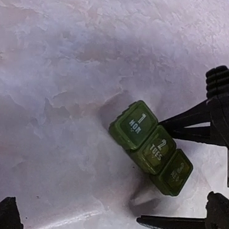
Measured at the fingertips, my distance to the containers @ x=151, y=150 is 0.10 metres.
